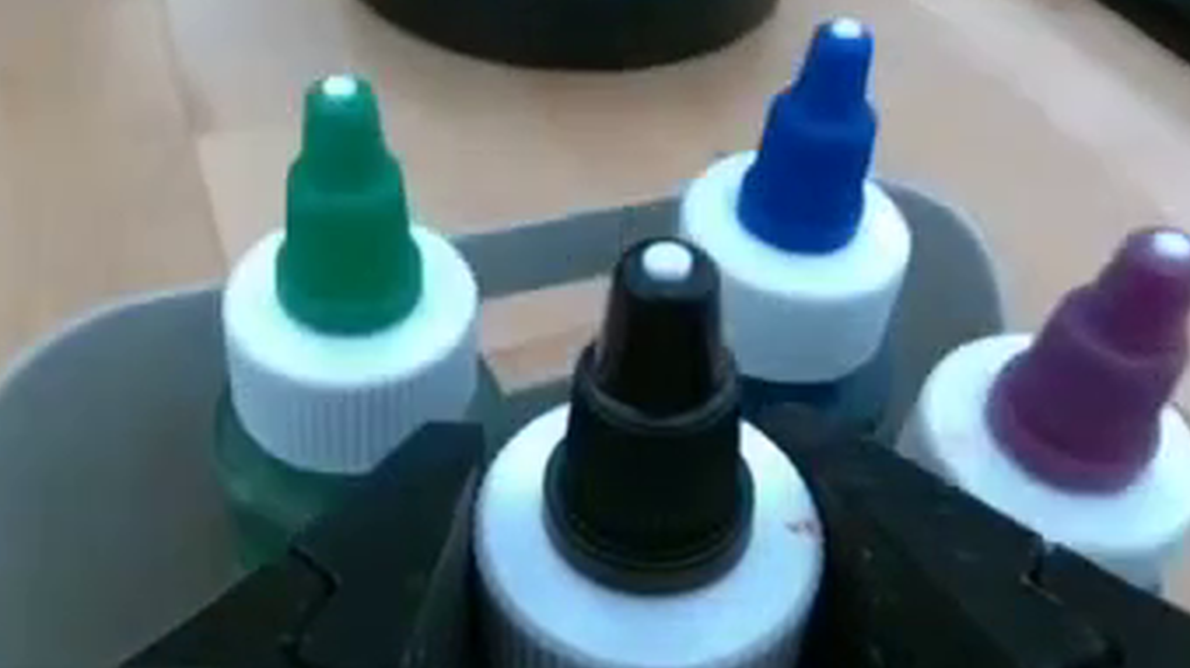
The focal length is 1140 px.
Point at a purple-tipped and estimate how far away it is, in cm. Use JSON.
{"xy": [1083, 389], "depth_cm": 9.9}
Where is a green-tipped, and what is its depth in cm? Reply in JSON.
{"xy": [351, 250], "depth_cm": 10.5}
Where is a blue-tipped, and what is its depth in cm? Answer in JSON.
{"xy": [803, 194], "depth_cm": 12.2}
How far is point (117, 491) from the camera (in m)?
0.14
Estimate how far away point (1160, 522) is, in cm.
10.1
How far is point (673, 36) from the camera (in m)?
0.33
